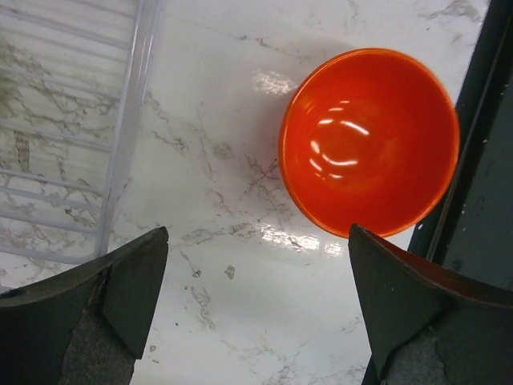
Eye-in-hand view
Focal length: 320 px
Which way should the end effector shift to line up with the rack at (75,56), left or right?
left
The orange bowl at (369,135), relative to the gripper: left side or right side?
right
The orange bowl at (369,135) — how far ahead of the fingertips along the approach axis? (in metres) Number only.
0.090
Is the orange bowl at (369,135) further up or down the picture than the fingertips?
up
